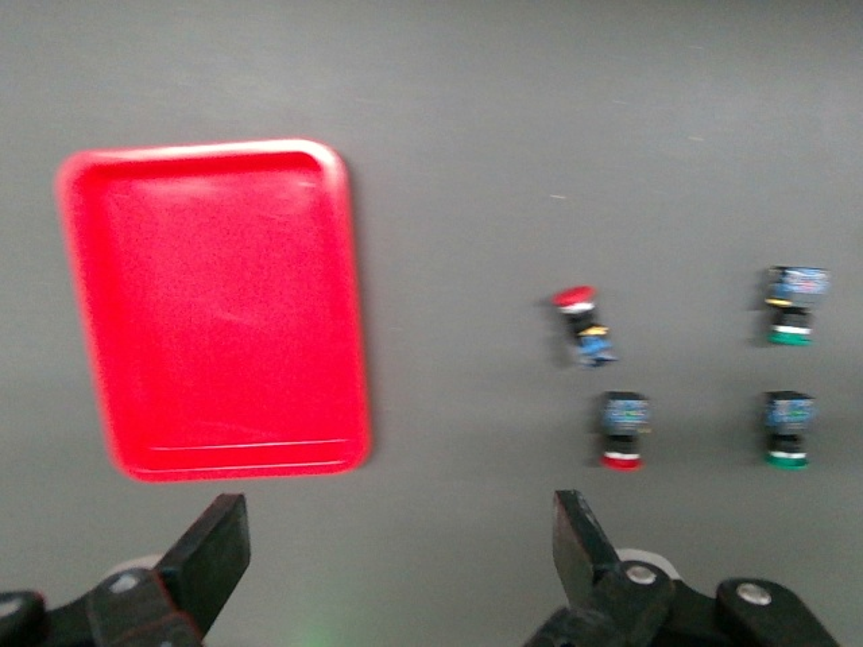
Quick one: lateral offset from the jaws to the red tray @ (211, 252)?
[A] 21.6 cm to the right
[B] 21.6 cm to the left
B
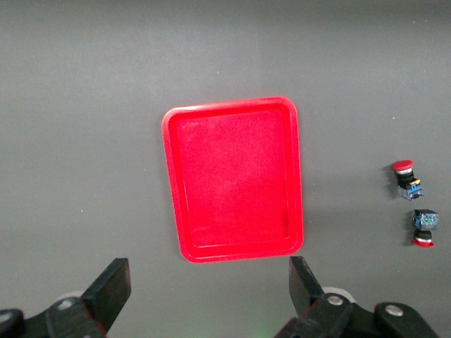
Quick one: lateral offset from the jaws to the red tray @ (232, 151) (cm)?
2.0 cm to the right
